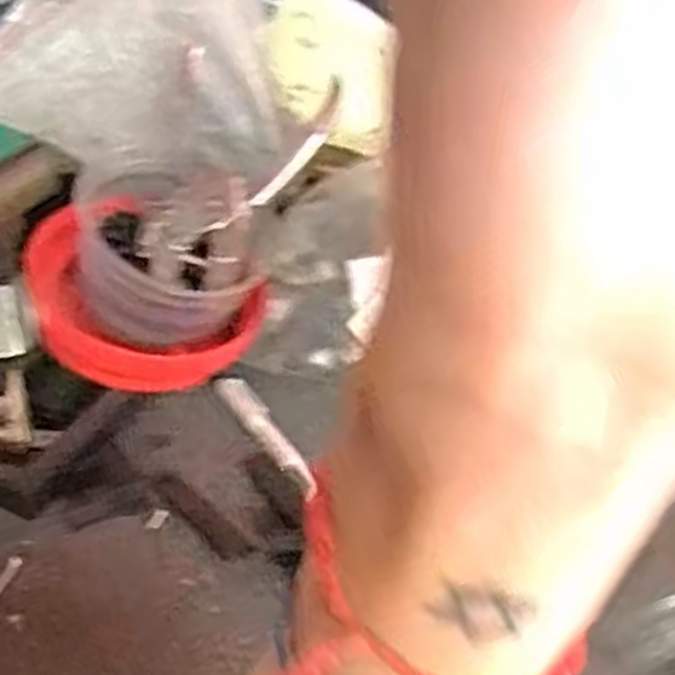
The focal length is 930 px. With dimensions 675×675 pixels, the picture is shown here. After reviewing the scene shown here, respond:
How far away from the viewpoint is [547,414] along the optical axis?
10.8 cm

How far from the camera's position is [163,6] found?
1.816 ft

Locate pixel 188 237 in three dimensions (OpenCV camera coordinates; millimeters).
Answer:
(-87, -56, 530)

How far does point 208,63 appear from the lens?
555 millimetres

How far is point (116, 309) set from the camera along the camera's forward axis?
521mm

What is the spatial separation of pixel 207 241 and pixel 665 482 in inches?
16.71

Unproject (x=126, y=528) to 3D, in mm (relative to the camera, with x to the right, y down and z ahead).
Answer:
(-115, 103, 484)

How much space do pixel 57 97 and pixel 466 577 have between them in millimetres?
497

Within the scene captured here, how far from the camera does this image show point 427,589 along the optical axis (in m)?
0.140

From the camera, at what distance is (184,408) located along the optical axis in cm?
57.6

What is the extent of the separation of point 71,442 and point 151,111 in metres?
0.214

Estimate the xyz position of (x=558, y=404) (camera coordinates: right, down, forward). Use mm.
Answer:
(24, 8, 107)

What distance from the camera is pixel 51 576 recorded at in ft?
1.488

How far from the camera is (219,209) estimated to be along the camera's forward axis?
0.528 metres

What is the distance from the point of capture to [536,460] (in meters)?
0.114
